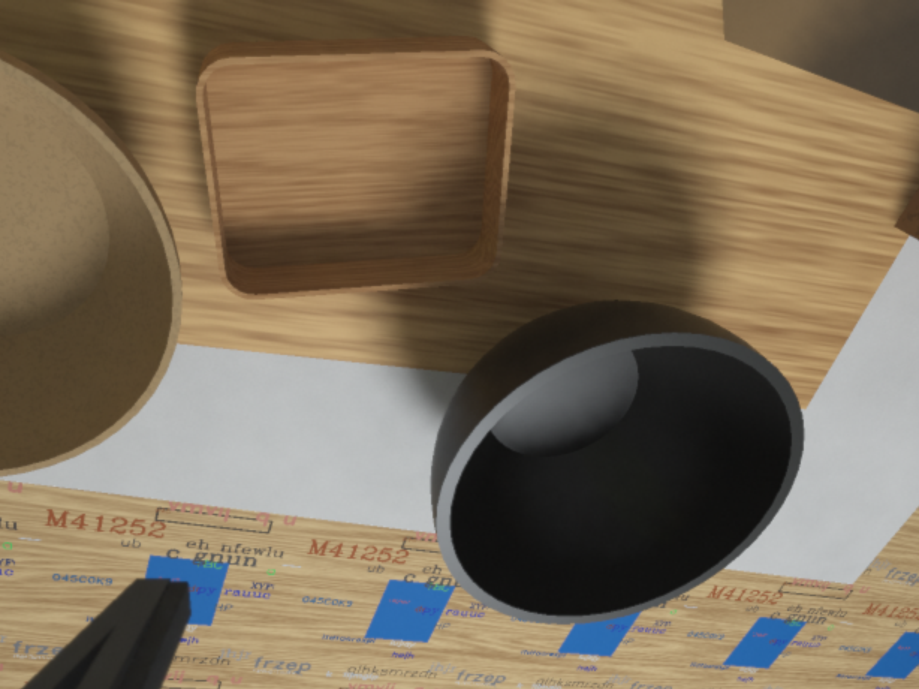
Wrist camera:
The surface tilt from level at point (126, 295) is 50°.
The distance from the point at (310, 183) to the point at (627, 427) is 6.7 in.
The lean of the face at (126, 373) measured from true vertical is 22°.
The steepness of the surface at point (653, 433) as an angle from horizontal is 50°.
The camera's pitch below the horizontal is 56°.
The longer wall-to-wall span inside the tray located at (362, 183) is 3.5 in.
